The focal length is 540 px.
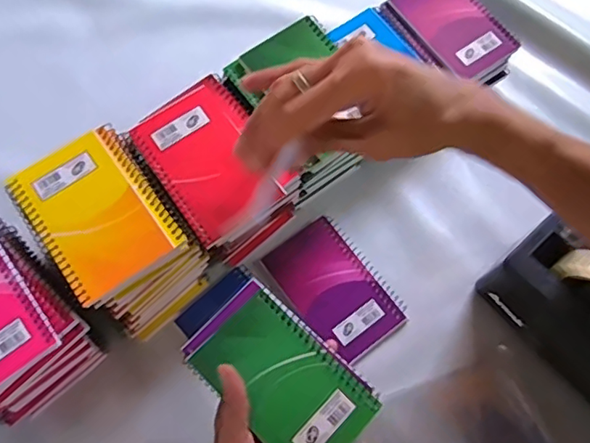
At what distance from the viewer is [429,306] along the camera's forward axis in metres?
0.526

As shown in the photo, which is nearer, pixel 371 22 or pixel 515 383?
pixel 515 383

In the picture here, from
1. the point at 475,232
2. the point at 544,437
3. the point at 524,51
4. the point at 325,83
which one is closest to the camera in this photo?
the point at 325,83

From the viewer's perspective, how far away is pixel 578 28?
25.02 inches

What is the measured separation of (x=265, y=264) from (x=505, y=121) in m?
0.296

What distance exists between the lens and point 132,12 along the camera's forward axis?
64.6 cm

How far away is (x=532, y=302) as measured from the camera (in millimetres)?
461

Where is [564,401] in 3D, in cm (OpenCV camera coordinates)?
(24.9, 16.7, 50.1)

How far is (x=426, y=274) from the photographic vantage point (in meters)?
0.548

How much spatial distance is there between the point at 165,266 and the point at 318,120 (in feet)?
0.728

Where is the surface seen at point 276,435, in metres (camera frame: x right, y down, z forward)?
(-0.013, 0.156, 0.395)

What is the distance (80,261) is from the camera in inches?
16.75

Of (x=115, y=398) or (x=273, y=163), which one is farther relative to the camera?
(x=115, y=398)

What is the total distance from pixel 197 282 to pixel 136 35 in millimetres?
310

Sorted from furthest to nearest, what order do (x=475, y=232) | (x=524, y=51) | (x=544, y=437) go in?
1. (x=524, y=51)
2. (x=475, y=232)
3. (x=544, y=437)

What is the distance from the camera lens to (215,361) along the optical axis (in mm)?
414

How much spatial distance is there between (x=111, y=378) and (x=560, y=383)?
16.42 inches

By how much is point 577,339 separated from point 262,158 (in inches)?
12.58

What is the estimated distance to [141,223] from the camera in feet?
1.434

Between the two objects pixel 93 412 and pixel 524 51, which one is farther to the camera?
pixel 524 51

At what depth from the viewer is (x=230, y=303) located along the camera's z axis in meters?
0.443

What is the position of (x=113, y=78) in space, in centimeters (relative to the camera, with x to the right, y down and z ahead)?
(-20.5, -16.1, 61.3)

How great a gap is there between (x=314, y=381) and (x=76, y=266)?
0.205 m
